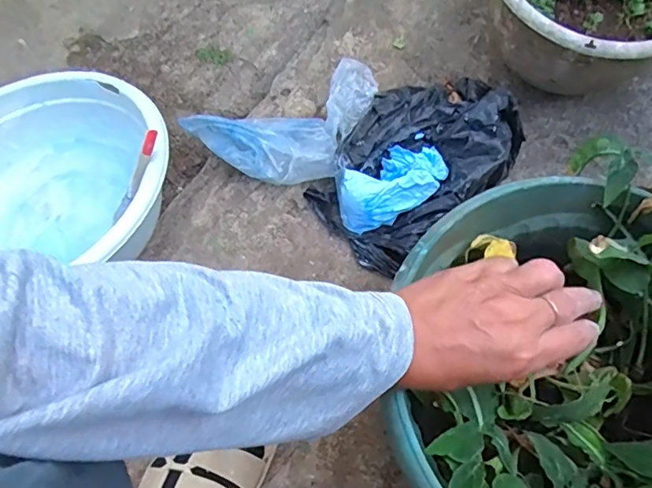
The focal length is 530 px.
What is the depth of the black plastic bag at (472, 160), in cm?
61.0
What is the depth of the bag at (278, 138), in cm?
64.1
